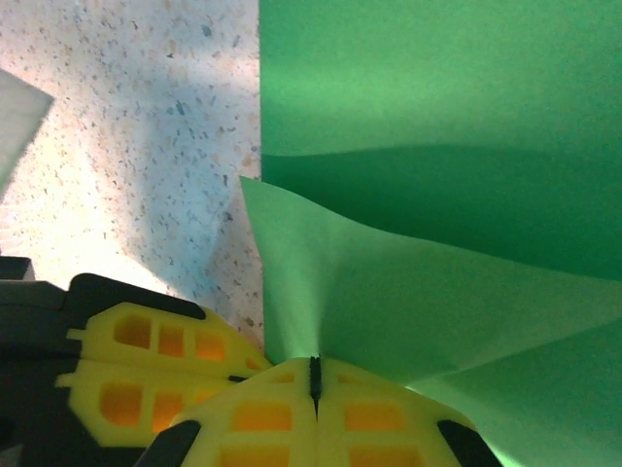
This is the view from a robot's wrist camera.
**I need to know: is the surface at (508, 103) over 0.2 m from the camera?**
no

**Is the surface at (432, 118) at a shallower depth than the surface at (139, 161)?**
yes

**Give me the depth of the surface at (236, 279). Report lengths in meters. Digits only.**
0.128

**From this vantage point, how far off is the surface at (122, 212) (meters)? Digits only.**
0.169

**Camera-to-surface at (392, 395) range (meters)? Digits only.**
0.071

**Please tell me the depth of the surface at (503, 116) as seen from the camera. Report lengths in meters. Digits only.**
0.067

